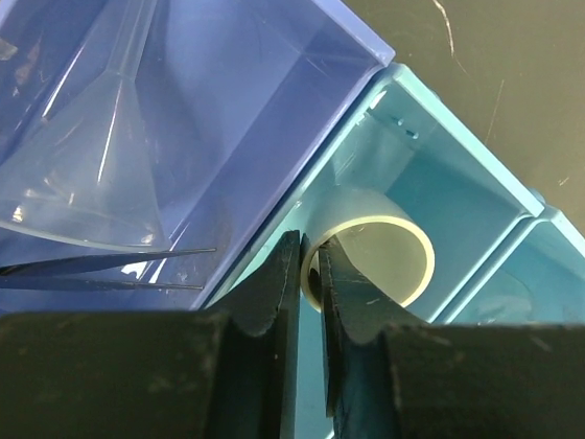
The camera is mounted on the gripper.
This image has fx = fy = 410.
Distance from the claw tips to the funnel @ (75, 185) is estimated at 3.1 inches.
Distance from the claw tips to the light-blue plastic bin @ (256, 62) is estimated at 2.9 inches.
